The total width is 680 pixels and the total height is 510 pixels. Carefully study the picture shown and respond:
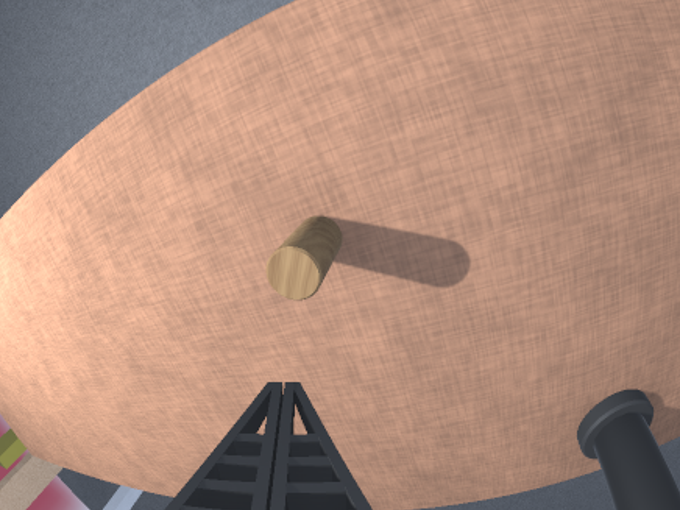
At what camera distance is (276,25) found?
0.220 meters

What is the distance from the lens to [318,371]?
322mm

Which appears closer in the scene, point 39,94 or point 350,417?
point 350,417

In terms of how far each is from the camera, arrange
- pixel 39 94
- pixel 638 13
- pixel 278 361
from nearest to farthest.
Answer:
pixel 638 13
pixel 278 361
pixel 39 94

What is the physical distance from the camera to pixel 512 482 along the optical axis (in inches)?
13.42

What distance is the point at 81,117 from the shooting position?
3.642 ft

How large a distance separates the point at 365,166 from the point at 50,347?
0.529 m

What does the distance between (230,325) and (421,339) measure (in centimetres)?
17.2

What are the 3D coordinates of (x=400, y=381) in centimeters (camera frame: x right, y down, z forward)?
(5.5, 11.2, 31.0)

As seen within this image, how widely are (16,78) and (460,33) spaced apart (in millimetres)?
1965

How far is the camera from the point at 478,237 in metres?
0.252

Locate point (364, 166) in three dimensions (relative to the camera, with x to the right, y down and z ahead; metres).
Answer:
(0.017, -0.062, 0.248)

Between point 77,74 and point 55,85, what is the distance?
0.523 feet

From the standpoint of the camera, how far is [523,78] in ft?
0.673

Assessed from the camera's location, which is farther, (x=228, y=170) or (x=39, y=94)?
(x=39, y=94)

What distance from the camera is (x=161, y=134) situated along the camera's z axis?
0.266 m

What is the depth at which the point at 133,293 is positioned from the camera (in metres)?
0.335
